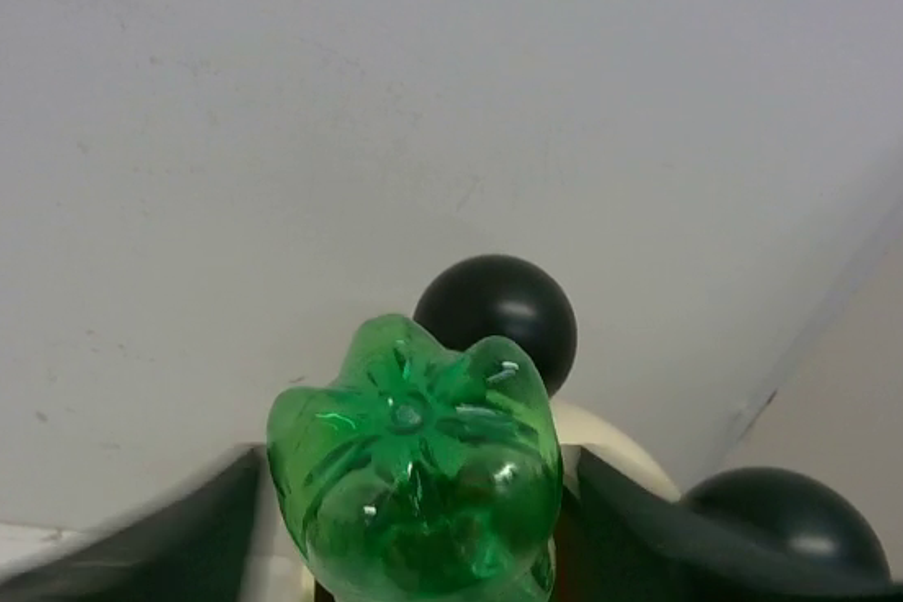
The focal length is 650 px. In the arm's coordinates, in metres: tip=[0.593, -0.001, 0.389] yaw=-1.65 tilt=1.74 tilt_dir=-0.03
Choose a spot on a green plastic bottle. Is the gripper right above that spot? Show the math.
Green plastic bottle: pixel (419, 467)
Going straight down, the gripper lands at: (416, 461)
Error right in the image ≈ -0.006 m
Error up in the image ≈ -0.025 m
Image right, in the arm's axes = (cos(yaw), sin(yaw)) = (cos(-1.65), sin(-1.65)) = (-0.079, -0.997)
Image up, in the arm's axes = (-sin(yaw), cos(yaw)) = (0.997, -0.079)
Move = error right × image right + error up × image up = -0.006 × (-0.079, -0.997) + (-0.025) × (0.997, -0.079) = (-0.024, 0.008) m
New position = tip + move = (0.593, -0.001) + (-0.024, 0.008) = (0.569, 0.007) m
Length of the move = √((-0.024)² + 0.008²) = 0.025 m
Lined up (within 0.02 m)? 0.025 ≥ 0.02, so no
